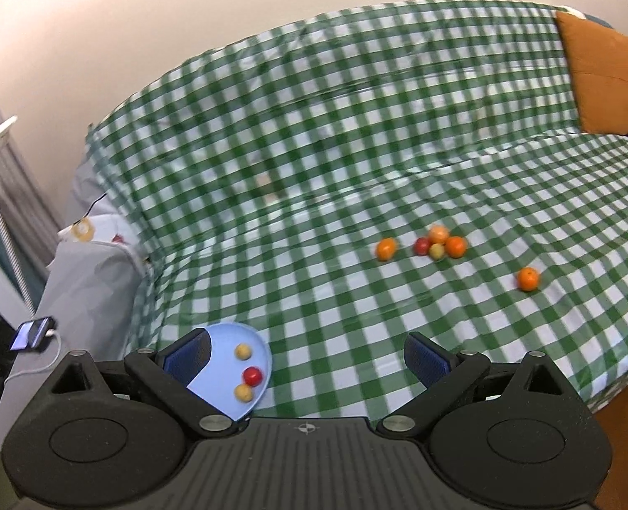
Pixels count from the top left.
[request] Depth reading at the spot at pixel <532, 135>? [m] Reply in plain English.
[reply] Estimated at 0.697 m.
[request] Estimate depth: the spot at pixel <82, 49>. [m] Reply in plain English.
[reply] Close to 0.595 m.
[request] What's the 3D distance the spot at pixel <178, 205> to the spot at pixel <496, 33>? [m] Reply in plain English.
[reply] About 0.985 m.
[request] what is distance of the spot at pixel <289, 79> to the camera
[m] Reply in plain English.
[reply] It's 0.634 m away.
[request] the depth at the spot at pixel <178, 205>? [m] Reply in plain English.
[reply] Looks like 0.728 m.
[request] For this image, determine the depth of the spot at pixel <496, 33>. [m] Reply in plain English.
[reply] 0.581 m or so.
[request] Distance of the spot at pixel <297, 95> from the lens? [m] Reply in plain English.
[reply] Roughly 0.653 m.
